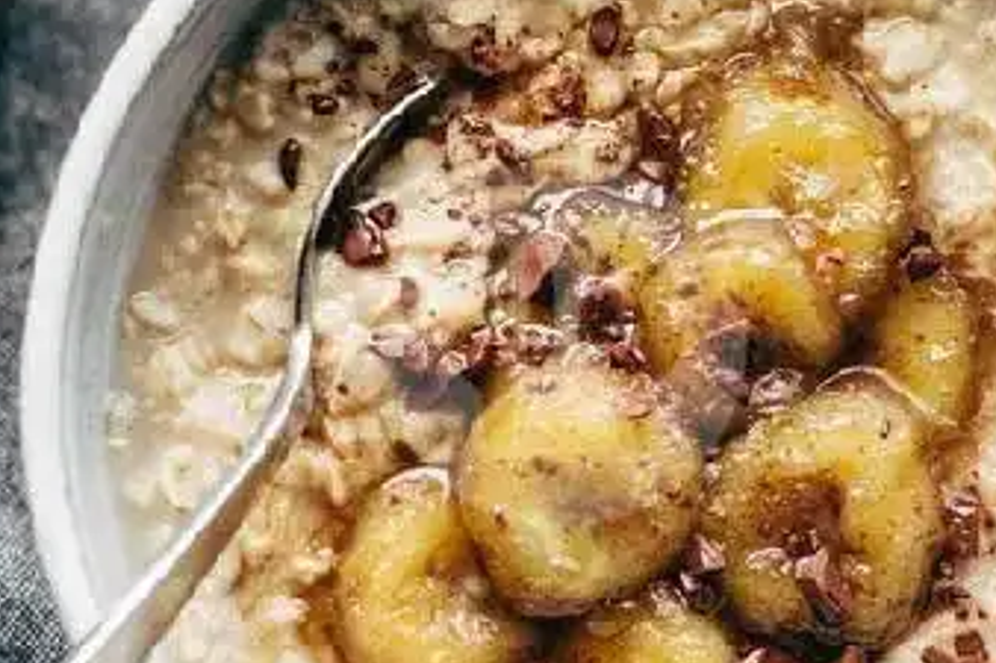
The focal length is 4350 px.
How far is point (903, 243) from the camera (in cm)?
50.0
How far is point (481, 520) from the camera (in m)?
0.491
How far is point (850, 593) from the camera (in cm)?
49.5
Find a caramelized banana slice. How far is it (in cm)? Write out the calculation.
Position in the image: (829, 517)
Edge pixels: (808, 632), (858, 372)
Apparent span = √((858 - 808)² + (632 - 372)²) = 265 px
True span ≈ 3.0 cm
Depth = focal length × true span / apparent span = 4350 × 3.0 / 265 = 49.2 cm
